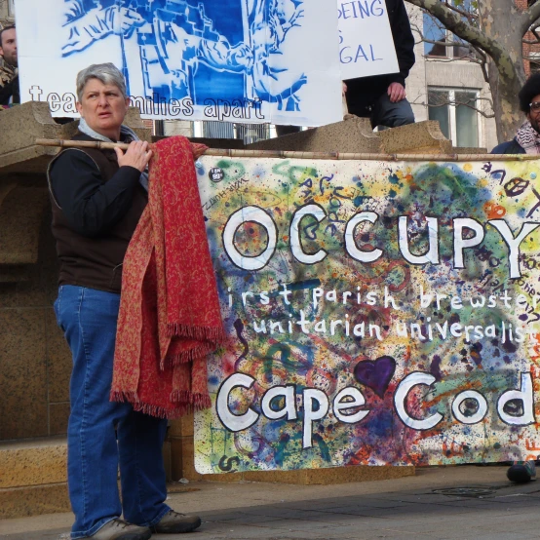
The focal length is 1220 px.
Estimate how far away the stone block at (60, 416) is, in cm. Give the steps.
Endpoints: (59, 402), (59, 435)
Real size ≈ 23.1 cm
Size in pixels = 435 − 402 = 33 px
Distance = focal length × real size / size in pixels = 1220 × 23.1 / 33 = 854.0 cm
